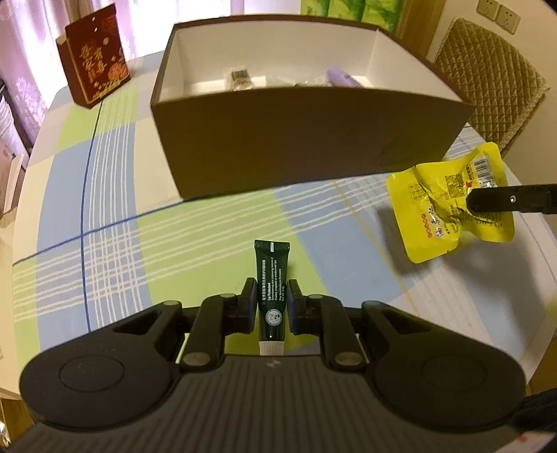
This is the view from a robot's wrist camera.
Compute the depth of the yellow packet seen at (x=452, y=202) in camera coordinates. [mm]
about 172 millimetres
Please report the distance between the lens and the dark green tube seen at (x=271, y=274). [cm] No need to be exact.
about 16 centimetres
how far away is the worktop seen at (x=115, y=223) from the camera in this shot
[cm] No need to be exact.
about 24 centimetres
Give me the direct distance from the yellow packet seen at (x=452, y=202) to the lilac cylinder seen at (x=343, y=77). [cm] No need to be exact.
about 30 centimetres
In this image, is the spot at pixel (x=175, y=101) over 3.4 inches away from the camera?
yes
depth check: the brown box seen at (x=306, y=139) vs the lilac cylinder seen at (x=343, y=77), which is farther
the lilac cylinder
